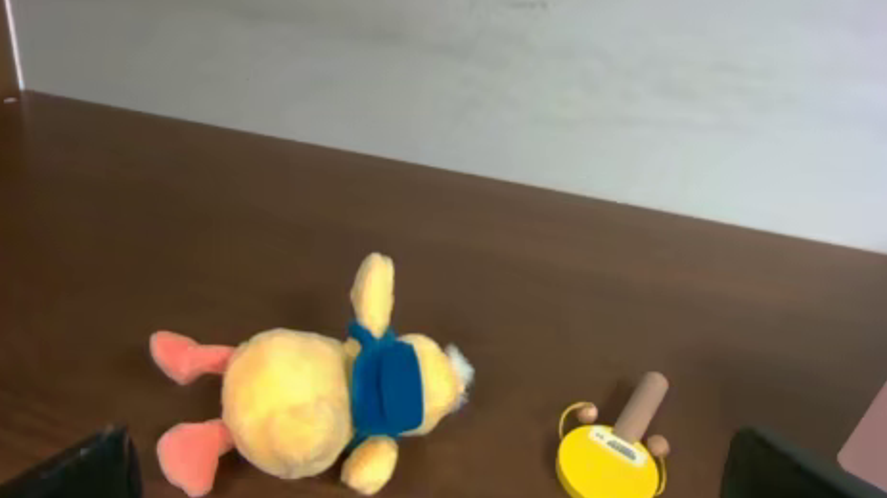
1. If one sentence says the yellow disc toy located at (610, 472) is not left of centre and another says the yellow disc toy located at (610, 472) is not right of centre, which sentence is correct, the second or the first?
the first
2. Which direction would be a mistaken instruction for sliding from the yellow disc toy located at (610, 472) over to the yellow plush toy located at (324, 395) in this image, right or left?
right
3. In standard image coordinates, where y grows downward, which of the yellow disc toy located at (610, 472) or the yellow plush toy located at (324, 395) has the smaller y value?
the yellow plush toy
